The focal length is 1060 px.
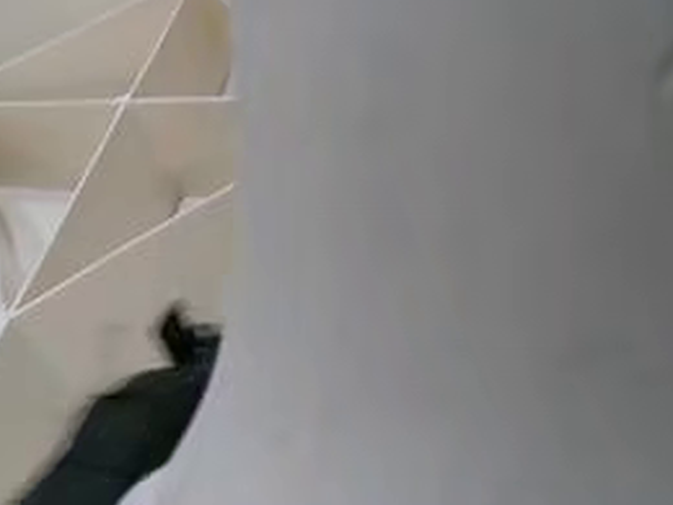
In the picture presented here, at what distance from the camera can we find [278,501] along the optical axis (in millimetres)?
61

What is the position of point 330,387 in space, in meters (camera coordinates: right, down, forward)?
(0.000, 0.008, 0.061)

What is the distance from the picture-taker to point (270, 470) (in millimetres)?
62

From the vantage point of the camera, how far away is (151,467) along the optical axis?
7.5 centimetres

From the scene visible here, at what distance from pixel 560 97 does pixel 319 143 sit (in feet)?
0.05

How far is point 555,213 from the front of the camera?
0.06 metres

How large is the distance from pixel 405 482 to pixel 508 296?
0.039ft

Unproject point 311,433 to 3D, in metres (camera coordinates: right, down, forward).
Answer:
(-0.001, 0.010, 0.061)

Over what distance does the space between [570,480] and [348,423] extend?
0.51 inches

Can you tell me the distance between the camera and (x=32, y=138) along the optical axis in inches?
12.56

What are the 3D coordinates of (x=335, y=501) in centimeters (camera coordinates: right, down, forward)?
(0.0, 1.4, 6.0)

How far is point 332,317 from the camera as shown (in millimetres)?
61

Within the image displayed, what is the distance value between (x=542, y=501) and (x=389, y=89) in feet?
0.08

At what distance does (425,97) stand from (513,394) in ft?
0.06

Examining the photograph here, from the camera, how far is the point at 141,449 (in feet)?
0.25

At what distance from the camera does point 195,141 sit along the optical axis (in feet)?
0.94

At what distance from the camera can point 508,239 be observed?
5.6 cm
